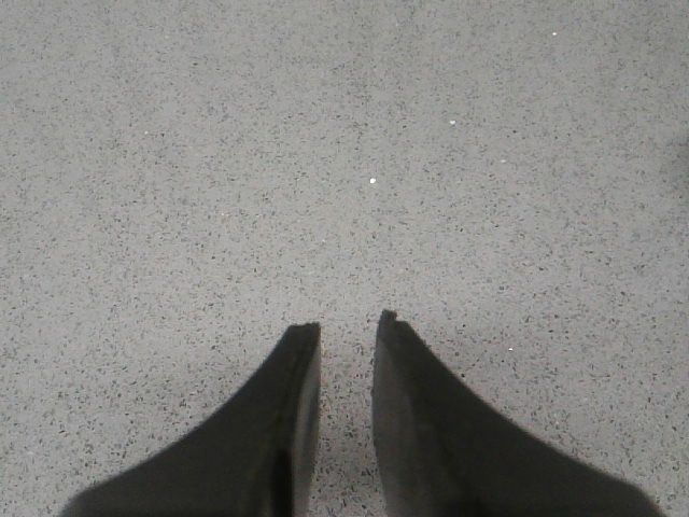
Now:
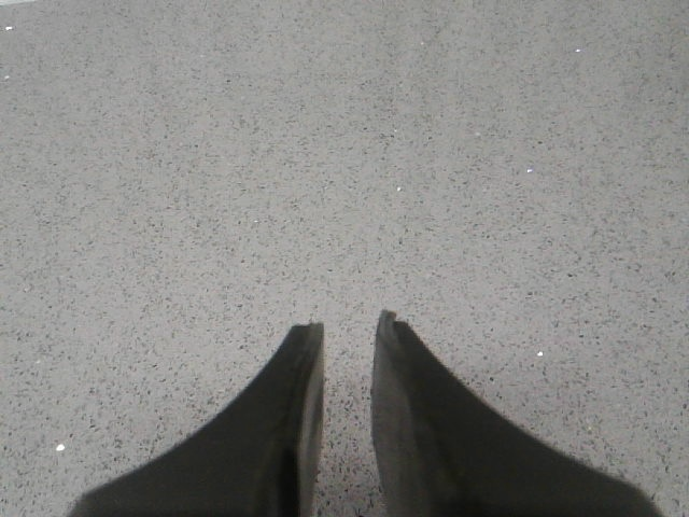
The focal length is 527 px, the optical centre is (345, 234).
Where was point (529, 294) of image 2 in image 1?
[500, 289]
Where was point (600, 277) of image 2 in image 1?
[570, 270]
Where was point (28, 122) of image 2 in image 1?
out of view
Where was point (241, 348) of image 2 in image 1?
[213, 348]
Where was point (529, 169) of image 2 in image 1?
[503, 160]
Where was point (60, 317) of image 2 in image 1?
[25, 318]
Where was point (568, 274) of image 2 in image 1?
[540, 267]
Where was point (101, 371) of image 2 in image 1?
[69, 374]
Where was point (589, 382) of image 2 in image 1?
[557, 377]
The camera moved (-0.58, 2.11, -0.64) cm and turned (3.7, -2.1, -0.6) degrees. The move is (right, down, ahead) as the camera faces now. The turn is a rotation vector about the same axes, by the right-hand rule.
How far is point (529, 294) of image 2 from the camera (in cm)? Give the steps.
Same point in image 1: (500, 289)
Lens distortion: small
Without the rotation = (500, 289) rotated by (-3.7, 2.1, 0.6) degrees = (522, 326)
Parallax in y = 326 - 294 = 32 px
Pixels from centre = 326 - 234 = 92 px
Depth = (focal length · move down - pixels from centre · move ahead) / parallax = (527 · 2.11 - 92 · (-0.64)) / 32 = (1111.97 - (-58.88)) / 32 = 1170.85 / 32 = 36.6 cm
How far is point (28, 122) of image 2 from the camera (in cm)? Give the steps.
Same point in image 1: out of view, so can't triangulate
Depth ≈ 47.6 cm
